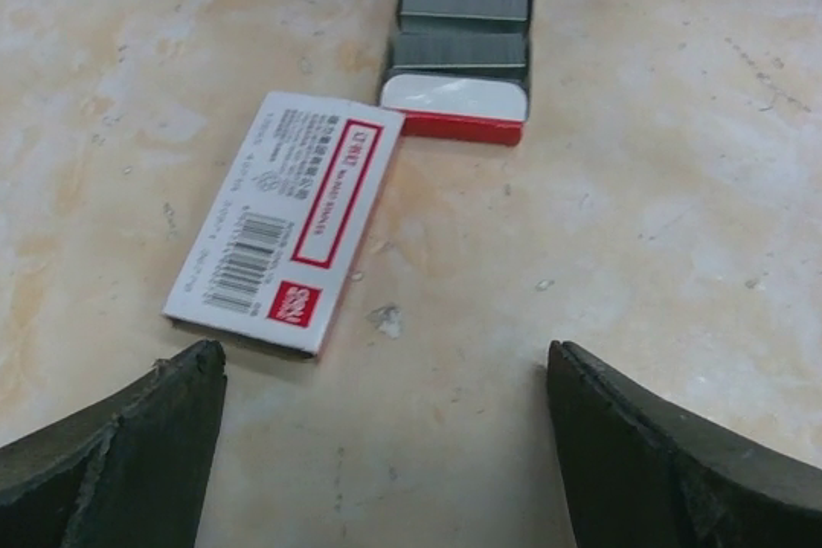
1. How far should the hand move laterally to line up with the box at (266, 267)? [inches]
left: 1.1 inches
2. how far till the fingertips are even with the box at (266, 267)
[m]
about 0.018 metres
